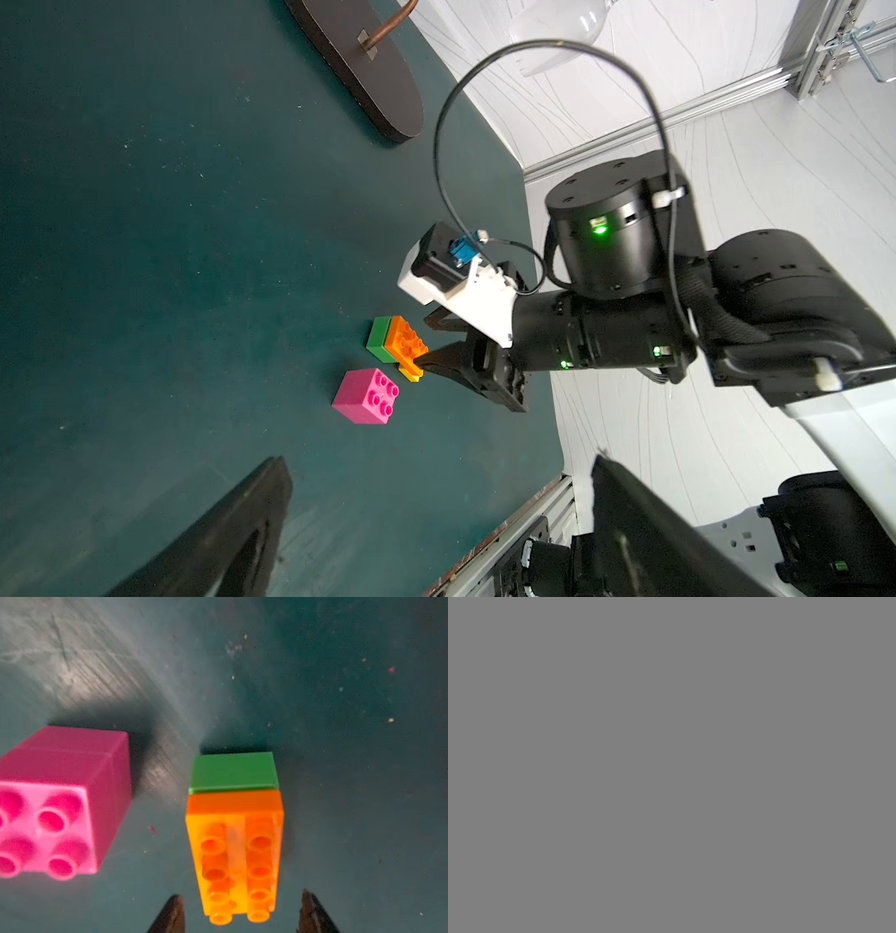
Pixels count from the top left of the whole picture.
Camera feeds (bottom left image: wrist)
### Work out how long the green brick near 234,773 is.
~3.3 cm

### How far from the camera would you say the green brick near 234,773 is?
~11.1 cm

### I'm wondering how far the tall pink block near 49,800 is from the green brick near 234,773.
~6.1 cm

